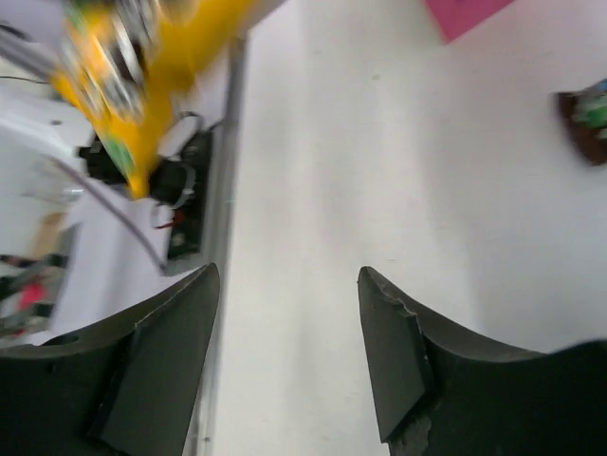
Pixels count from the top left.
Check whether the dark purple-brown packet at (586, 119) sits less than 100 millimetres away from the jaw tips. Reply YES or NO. NO
